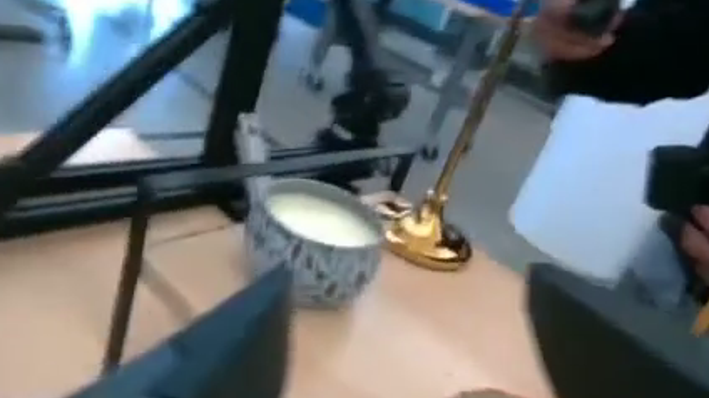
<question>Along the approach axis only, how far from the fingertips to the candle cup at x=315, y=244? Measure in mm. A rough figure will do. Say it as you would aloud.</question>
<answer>One hundred one millimetres</answer>
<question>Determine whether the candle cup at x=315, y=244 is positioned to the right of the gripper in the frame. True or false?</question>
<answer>False</answer>
